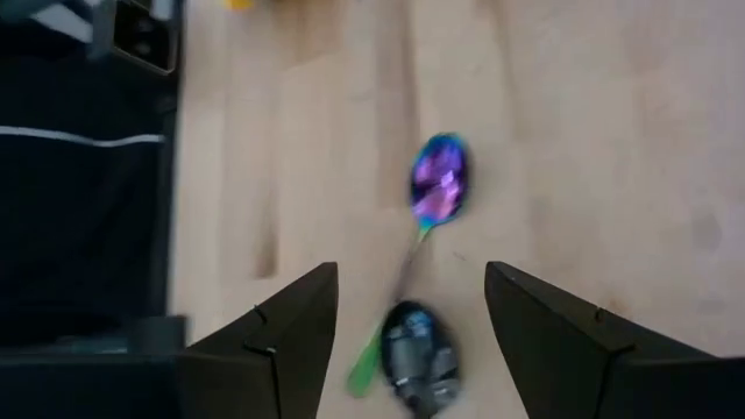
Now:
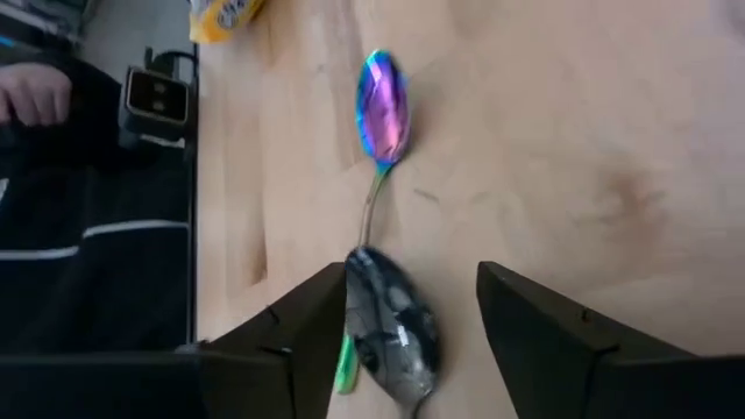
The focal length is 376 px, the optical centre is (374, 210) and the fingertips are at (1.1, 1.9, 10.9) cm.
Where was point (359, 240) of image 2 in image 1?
[393, 283]
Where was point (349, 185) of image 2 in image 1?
[386, 224]
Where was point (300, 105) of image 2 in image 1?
[335, 122]
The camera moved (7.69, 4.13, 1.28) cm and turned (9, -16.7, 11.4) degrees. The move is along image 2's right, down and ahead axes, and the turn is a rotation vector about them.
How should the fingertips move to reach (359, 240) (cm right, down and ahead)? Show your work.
Match in image 1: (393, 283)
Lens distortion: small
With the camera's turn undone = (393, 283) rotated by (-9, 16.7, -11.4) degrees = (533, 336)
Parallax in x = 533 - 359 = 174 px
Pixels from centre = 533 - 374 = 159 px
Depth = (focal length × move right - pixels from centre × move ahead) / parallax = (376 × 7.69 - 159 × 1.28) / 174 = (2891.44 - 203.52) / 174 = 2687.92 / 174 = 15.4 cm
Right of the camera = (x - centre x) × depth / focal length = (359 - 374) × 15.4 / 376 = -0.6 cm
Down from the camera = (y - centre y) × depth / focal length = (240 - 210) × 15.4 / 376 = 1.2 cm
Offset = (right, down, depth) - fingertips = (-0.6, 1.2, 15.4) - (1.1, 1.9, 10.9) = (-1.7, -0.7, 4.5) cm
Between the fingers? no
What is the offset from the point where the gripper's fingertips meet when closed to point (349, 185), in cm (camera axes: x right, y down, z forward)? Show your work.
Match in image 1: (386, 224)
Lens distortion: small
With the camera's turn undone = (386, 224) rotated by (-9, 16.7, -11.4) degrees = (510, 272)
Parallax in x = 510 - 349 = 161 px
Pixels from centre = 510 - 374 = 136 px
Depth = (focal length × move right - pixels from centre × move ahead) / parallax = (376 × 7.69 - 136 × 1.28) / 161 = (2891.44 - 174.08) / 161 = 2717.36 / 161 = 16.9 cm
Right of the camera = (x - centre x) × depth / focal length = (349 - 374) × 16.9 / 376 = -1.1 cm
Down from the camera = (y - centre y) × depth / focal length = (185 - 210) × 16.9 / 376 = -1.1 cm
Offset = (right, down, depth) - fingertips = (-1.1, -1.1, 16.9) - (1.1, 1.9, 10.9) = (-2.2, -3.0, 6.0) cm
Between the fingers? no
